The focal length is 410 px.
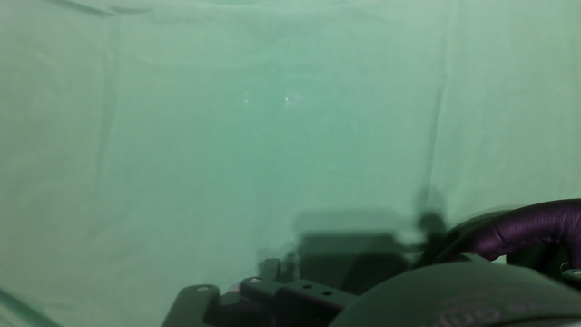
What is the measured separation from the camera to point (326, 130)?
1.395ft

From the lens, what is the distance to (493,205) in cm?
42.6

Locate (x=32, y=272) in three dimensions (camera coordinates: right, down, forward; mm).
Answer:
(-278, 113, 433)

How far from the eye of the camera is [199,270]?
43.0 cm

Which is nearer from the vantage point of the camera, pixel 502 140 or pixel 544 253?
pixel 544 253

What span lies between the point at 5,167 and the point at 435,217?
451 mm

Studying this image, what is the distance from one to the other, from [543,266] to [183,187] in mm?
358

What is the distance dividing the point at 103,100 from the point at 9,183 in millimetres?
133

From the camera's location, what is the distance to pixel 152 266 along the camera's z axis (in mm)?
431

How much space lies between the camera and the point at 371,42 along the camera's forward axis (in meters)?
0.42

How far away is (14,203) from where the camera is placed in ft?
1.42

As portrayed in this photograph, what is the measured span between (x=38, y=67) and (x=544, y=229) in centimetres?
49.7

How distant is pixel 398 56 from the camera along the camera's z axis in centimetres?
42.3

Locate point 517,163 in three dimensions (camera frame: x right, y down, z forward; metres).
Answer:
(0.228, -0.001, 0.424)

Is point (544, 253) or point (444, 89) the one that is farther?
point (444, 89)

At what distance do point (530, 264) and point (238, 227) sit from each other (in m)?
0.28

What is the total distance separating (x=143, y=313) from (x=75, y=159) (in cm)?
17.6

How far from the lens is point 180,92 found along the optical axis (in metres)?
0.43

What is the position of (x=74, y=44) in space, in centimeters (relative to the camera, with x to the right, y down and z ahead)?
(-22.9, -12.5, 42.7)

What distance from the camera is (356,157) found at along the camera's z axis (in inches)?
16.77
